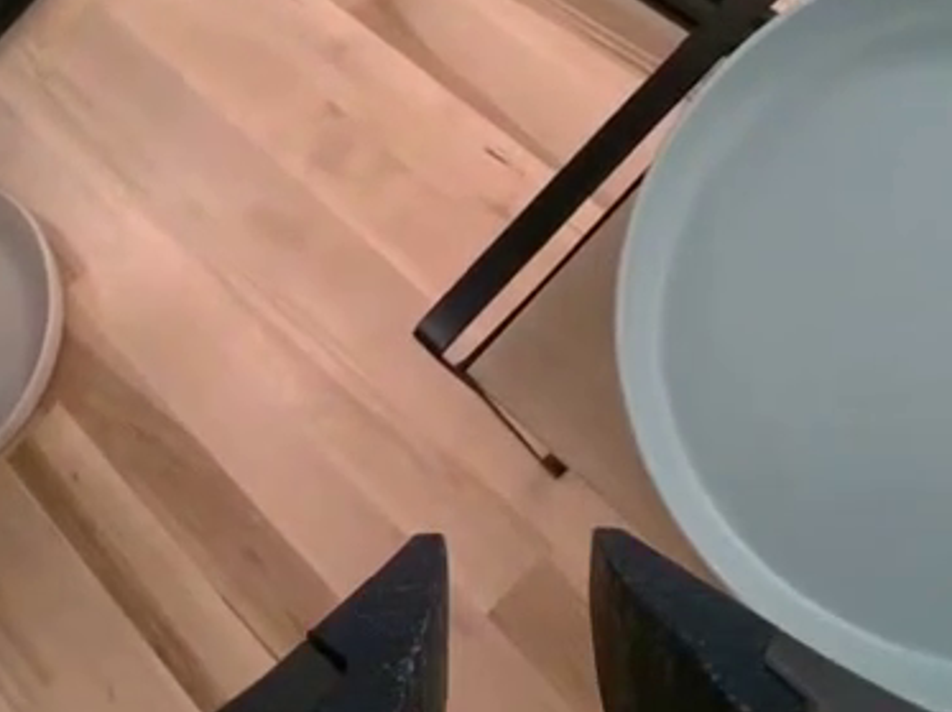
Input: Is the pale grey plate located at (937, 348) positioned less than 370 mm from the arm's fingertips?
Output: Yep
